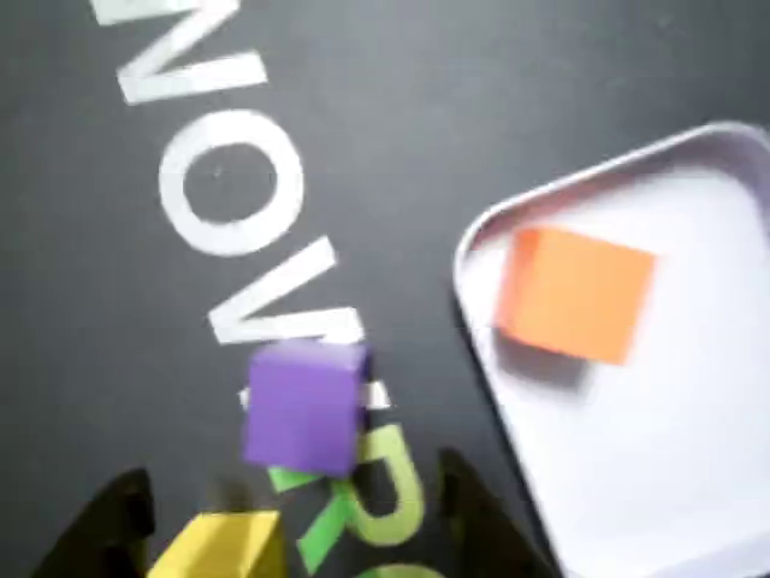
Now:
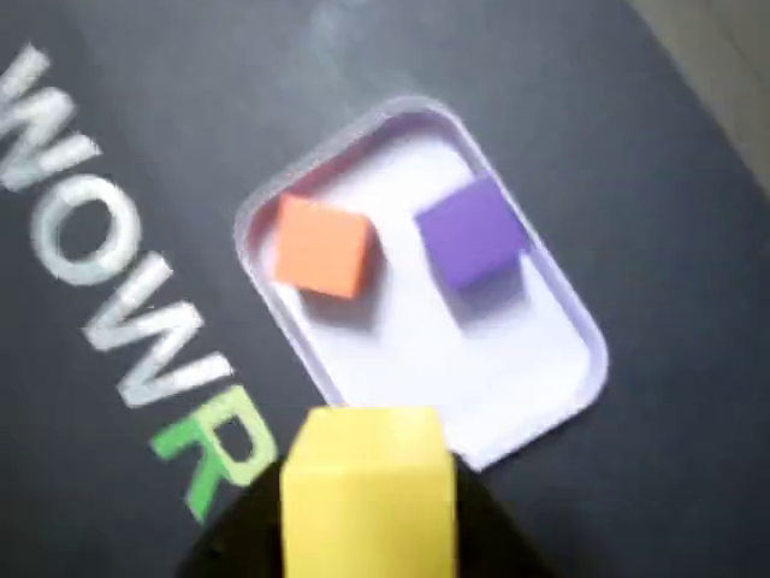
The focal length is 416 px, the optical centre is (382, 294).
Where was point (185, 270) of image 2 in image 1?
[353, 265]
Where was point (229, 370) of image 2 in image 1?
[385, 404]
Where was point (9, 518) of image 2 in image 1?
[56, 521]
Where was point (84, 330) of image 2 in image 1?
[207, 315]
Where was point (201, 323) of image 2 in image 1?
[363, 339]
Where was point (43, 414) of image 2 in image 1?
[130, 408]
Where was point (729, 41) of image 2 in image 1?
out of view
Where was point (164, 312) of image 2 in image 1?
[316, 316]
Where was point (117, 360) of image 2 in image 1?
[243, 361]
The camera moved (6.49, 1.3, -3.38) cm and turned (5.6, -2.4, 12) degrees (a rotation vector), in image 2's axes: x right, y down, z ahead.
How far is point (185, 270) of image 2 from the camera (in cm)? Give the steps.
Match in image 1: (353, 265)
Lens distortion: small
Without the rotation = (353, 265) rotated by (-5.6, 2.4, -12) degrees = (369, 310)
Disparity in x = 369 - 185 = 184 px
Pixels from centre = 369 - 382 = -13 px
Depth = (focal length * move right - pixels from centre * move ahead) / disparity = (416 * 6.49 - (-13) * (-3.38)) / 184 = (2699.84 - 43.94) / 184 = 2655.9 / 184 = 14.4 cm
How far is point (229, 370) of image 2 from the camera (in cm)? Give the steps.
Match in image 1: (385, 404)
Lens distortion: small
Without the rotation = (385, 404) rotated by (-5.6, 2.4, -12) degrees = (431, 444)
Disparity in x = 431 - 229 = 202 px
Pixels from centre = 431 - 382 = 49 px
Depth = (focal length * move right - pixels from centre * move ahead) / disparity = (416 * 6.49 - 49 * (-3.38)) / 202 = (2699.84 - (-165.62)) / 202 = 2865.46 / 202 = 14.2 cm
